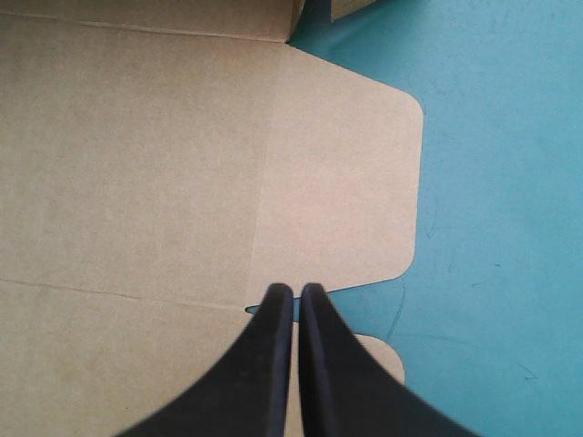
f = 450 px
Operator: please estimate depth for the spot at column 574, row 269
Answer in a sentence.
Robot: The depth is 271 mm.
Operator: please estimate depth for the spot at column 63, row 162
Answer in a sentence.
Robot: The depth is 298 mm.
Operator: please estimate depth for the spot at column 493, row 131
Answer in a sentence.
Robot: The depth is 294 mm.
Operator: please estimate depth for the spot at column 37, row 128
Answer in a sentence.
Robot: The depth is 304 mm.
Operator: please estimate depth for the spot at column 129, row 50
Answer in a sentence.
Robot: The depth is 317 mm.
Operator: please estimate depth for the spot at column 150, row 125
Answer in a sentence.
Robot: The depth is 303 mm.
